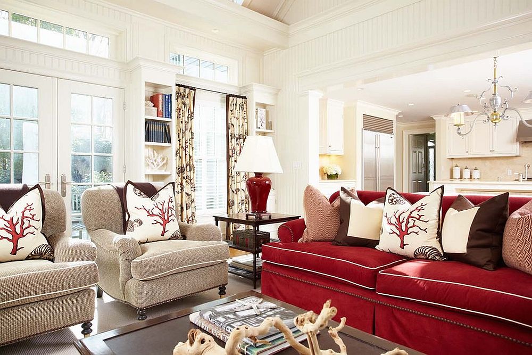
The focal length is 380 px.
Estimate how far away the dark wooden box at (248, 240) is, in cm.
350.2
